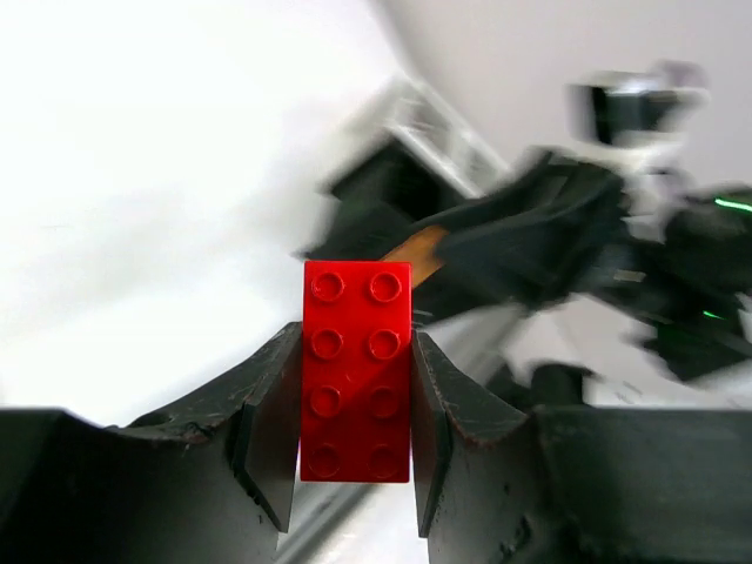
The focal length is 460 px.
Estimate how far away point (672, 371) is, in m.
0.345
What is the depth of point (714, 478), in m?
0.030
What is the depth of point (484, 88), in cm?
76.4
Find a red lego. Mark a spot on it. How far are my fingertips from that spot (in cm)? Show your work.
Where the fingertips would meet: pixel (357, 338), depth ≈ 14.9 cm
Red lego: pixel (357, 370), depth ≈ 13.0 cm
Forward = object depth - fingertip depth = 13.0 - 14.9 = -1.9 cm
Right of the fingertips ≈ 0.1 cm
Down from the fingertips ≈ 0.7 cm
Distance = √(forward² + right² + down²) = √((-1.9)² + 0.1² + 0.7²) = 2.0 cm
